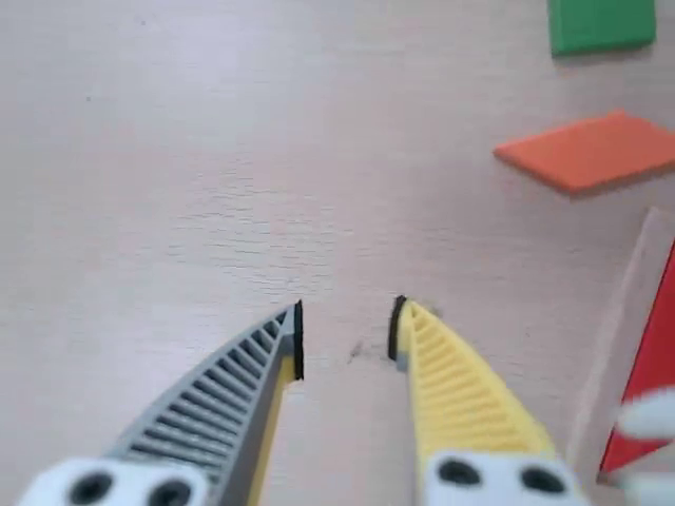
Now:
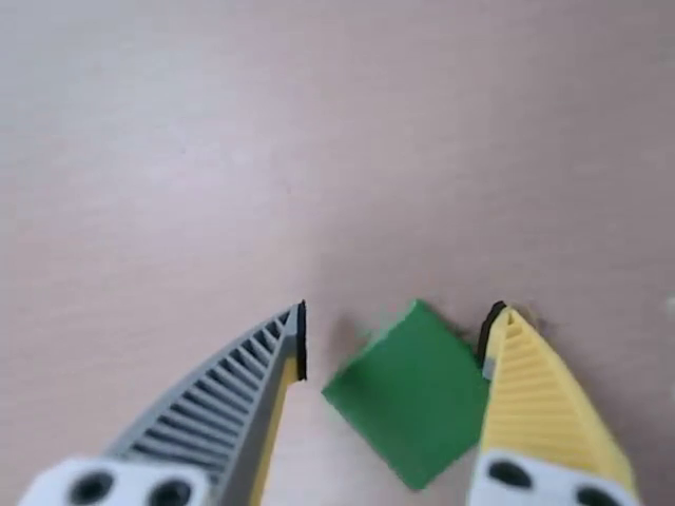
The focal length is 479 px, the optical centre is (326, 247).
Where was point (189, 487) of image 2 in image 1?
on the gripper
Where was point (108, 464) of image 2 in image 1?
on the gripper
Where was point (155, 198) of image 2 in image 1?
out of view
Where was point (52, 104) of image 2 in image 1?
out of view
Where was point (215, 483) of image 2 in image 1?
on the gripper
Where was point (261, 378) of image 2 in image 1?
on the gripper
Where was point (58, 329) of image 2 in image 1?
out of view
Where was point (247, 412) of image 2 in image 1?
on the gripper
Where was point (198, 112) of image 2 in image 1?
out of view
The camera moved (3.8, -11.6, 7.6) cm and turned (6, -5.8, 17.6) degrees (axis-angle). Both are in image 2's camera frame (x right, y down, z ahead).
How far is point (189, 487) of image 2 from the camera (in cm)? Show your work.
In image 1: it moves with the camera, so can't triangulate
Depth by eye ~ 7.0 cm
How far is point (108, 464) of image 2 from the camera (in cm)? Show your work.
In image 1: it moves with the camera, so can't triangulate
Depth by eye ~ 7.2 cm
